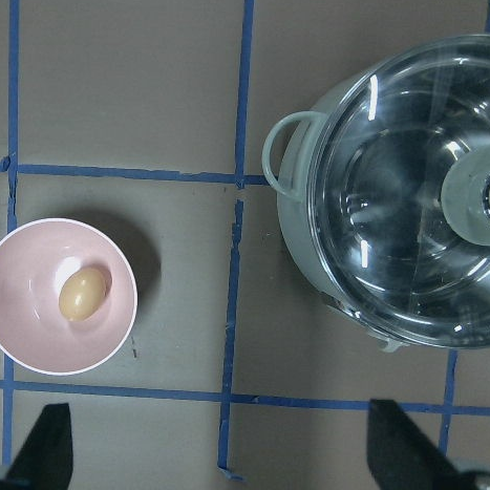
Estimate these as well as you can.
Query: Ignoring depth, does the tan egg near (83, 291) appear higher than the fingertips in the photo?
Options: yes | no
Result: yes
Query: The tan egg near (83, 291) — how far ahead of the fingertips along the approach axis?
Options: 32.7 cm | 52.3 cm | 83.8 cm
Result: 32.7 cm
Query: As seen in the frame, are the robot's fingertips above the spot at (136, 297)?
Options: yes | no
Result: no
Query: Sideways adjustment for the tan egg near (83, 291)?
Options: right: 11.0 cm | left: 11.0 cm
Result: left: 11.0 cm
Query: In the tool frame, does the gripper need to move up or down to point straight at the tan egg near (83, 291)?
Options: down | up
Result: down
